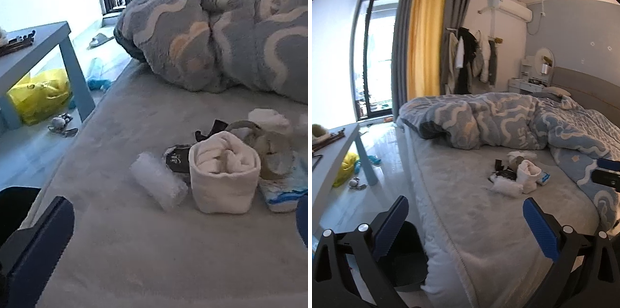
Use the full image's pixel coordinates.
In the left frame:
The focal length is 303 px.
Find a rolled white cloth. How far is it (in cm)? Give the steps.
Location: (224, 169)
Endpoints: (224, 131), (224, 213)
Span in the image = 213 - 131 = 82 px
True span ~ 8.2 cm
Distance = focal length * true span / span in the image = 303 * 8.2 / 82 = 30.3 cm
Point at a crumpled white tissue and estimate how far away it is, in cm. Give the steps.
Location: (158, 181)
Endpoints: (136, 158), (181, 202)
Span in the image = sqrt((181 - 136)**2 + (202 - 158)**2) = 63 px
True span ~ 6.6 cm
Distance = focal length * true span / span in the image = 303 * 6.6 / 63 = 31.7 cm
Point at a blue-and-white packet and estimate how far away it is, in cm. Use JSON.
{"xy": [289, 186], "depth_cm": 29.0}
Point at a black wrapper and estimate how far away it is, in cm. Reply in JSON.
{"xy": [180, 159], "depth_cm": 34.3}
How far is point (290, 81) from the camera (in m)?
0.42
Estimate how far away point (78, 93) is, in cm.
113.3
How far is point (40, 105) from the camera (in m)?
1.30
